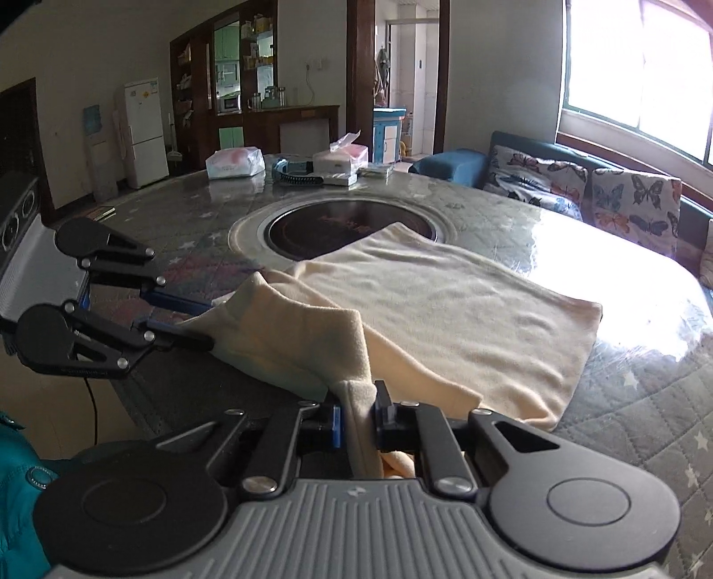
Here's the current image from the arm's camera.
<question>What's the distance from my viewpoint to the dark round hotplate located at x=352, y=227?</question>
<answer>45.6 centimetres from the camera.</answer>
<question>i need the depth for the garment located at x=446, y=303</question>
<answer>29.5 centimetres, roughly.</answer>
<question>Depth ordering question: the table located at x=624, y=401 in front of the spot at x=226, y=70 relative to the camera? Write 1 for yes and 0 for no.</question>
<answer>1</answer>
